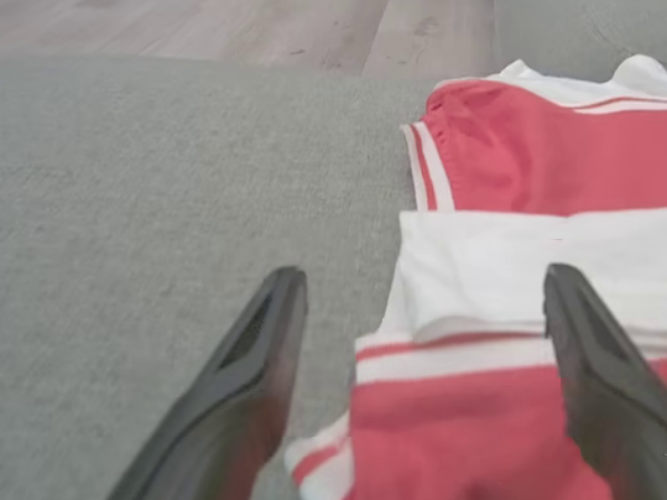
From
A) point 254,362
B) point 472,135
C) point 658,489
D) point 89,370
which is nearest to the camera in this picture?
point 658,489

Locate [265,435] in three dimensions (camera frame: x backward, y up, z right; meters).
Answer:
(-0.084, -0.025, -0.009)

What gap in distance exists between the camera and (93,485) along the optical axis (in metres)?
0.147

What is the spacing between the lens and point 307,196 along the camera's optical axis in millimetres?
229

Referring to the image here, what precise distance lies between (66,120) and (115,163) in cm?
5.2

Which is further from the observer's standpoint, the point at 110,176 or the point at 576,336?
the point at 110,176

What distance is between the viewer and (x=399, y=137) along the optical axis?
0.864ft

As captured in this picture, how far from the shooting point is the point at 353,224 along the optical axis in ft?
0.699

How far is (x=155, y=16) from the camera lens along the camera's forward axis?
142.8cm

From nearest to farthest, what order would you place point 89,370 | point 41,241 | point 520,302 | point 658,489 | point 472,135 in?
point 658,489 < point 520,302 < point 89,370 < point 41,241 < point 472,135

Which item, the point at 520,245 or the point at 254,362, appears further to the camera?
the point at 520,245

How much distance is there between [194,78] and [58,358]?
189 millimetres

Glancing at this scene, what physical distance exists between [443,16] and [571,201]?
4.519ft

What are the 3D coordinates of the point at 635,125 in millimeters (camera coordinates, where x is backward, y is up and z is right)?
(-257, 56, 136)

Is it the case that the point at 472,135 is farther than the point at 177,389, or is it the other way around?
the point at 472,135

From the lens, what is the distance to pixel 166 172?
24.7cm

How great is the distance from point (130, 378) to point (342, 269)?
2.66 inches

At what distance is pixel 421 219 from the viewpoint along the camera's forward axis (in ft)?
0.592

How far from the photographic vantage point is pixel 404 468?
12.5 centimetres

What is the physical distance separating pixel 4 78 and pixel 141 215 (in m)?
0.162

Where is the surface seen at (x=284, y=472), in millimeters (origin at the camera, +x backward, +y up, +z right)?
(-144, -51, -11)

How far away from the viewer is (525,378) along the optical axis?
0.134m

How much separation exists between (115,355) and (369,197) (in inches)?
3.97
